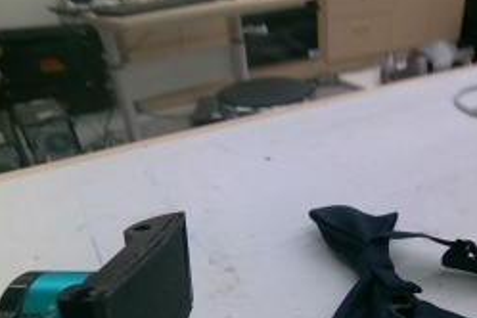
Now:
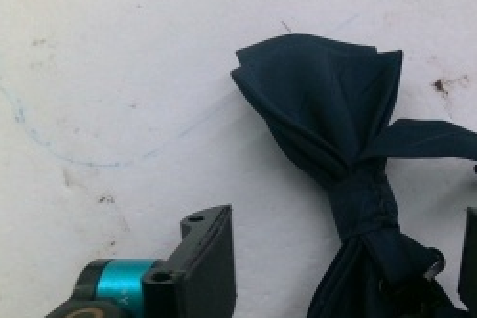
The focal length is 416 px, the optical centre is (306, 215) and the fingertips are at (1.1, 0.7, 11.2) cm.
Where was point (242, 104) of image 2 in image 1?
[311, 237]
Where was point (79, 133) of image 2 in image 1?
[221, 244]
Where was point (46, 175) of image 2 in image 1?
[200, 259]
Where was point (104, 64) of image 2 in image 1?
[240, 220]
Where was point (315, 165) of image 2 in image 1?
[347, 248]
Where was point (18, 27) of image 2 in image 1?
[199, 206]
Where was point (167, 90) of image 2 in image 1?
[271, 231]
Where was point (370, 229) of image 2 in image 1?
[378, 266]
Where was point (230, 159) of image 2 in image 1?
[302, 257]
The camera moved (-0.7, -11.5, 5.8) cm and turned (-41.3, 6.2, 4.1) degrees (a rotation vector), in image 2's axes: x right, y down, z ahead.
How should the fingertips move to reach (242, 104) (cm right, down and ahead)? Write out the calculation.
Match in image 1: (311, 237)
Lens distortion: small
With the camera's turn undone = (311, 237) rotated by (41.3, -6.2, -4.1) degrees = (247, -113)
Shift in y = -113 − 104 = -217 px
Pixels from centre = -113 − 215 = -328 px
Depth = (focal length × move down − pixels from centre × move ahead) / shift = (416 × (-11.5) − (-328) × 5.8) / (-217) = (-4784 − (-1902.4)) / (-217) = -2881.6 / (-217) = 13.3 cm
Right of the camera = (x − centre x) × depth / focal length = (242 − 306) × 13.3 / 416 = -2.0 cm
Down from the camera = (y − centre y) × depth / focal length = (104 − 215) × 13.3 / 416 = -3.5 cm
From the fingertips = (right, down, depth) − fingertips = (-2.0, -3.5, 13.3) − (1.1, 0.7, 11.2) = (-3.1, -4.2, 2.1) cm
Between the fingers? no
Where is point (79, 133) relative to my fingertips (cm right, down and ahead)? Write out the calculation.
Match in image 1: (221, 244)
Lens distortion: small
With the camera's turn undone = (221, 244) rotated by (41.3, -6.2, -4.1) degrees = (132, -96)
Shift in y = -96 − 133 = -229 px
Pixels from centre = -96 − 215 = -311 px
Depth = (focal length × move down − pixels from centre × move ahead) / shift = (416 × (-11.5) − (-311) × 5.8) / (-229) = (-4784 − (-1803.8)) / (-229) = -2980.2 / (-229) = 13.0 cm
Right of the camera = (x − centre x) × depth / focal length = (79 − 306) × 13.0 / 416 = -7.1 cm
Down from the camera = (y − centre y) × depth / focal length = (133 − 215) × 13.0 / 416 = -2.6 cm
From the fingertips = (right, down, depth) − fingertips = (-7.1, -2.6, 13.0) − (1.1, 0.7, 11.2) = (-8.2, -3.3, 1.8) cm
Between the fingers? no
